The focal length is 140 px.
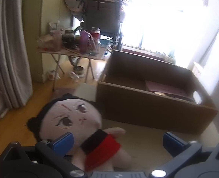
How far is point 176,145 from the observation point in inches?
3.98

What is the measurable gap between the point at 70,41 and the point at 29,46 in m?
0.539

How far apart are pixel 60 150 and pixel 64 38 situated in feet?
4.168

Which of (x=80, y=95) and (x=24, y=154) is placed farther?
(x=80, y=95)

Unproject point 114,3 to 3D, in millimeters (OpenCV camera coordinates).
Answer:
(38, -945, 1332)

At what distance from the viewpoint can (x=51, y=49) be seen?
1.183 m

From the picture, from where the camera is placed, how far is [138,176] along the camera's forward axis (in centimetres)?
5.6

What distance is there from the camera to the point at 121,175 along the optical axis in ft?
0.189

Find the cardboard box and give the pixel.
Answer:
(150,108)

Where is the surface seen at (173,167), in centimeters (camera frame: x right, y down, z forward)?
(3.5, 4.3, 6.2)

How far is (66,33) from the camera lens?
1.215 metres

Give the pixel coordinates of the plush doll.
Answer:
(72, 121)

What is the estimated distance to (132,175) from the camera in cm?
5.7

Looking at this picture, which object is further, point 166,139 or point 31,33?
point 31,33

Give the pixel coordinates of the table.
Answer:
(145, 151)

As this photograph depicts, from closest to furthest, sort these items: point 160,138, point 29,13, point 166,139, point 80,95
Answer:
point 166,139 → point 160,138 → point 80,95 → point 29,13

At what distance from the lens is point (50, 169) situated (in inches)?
2.35

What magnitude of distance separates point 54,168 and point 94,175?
0.027m

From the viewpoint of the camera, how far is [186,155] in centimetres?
7.2

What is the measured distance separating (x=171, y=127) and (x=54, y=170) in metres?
0.438
